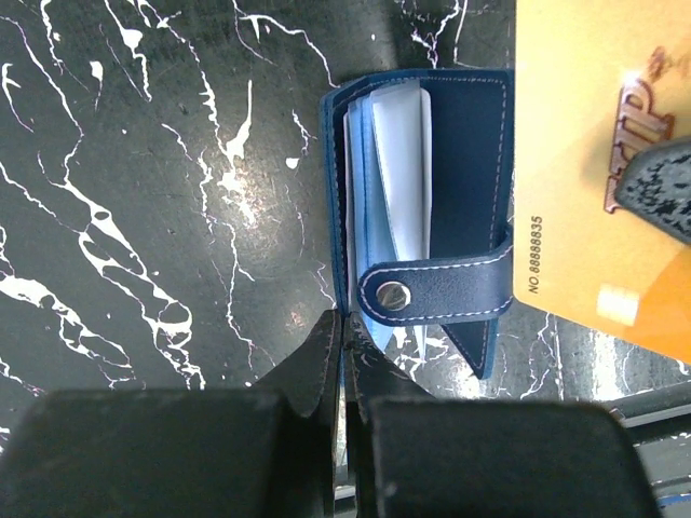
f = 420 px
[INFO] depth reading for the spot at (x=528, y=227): 108 mm
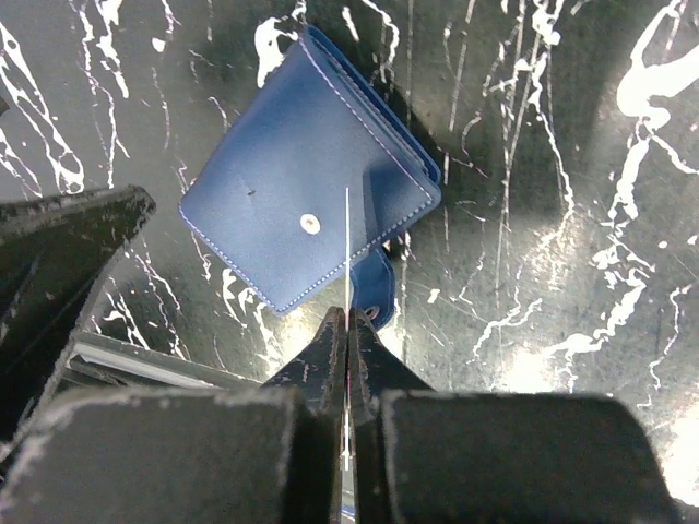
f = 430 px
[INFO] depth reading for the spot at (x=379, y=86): 158 mm
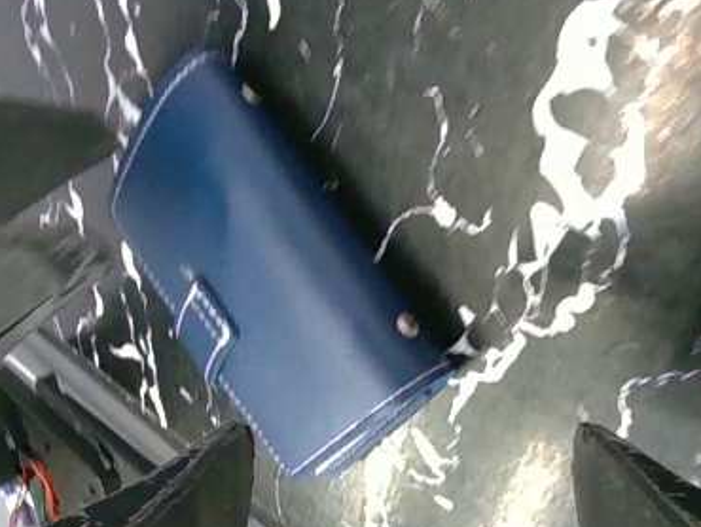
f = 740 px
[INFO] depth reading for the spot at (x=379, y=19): 173 mm
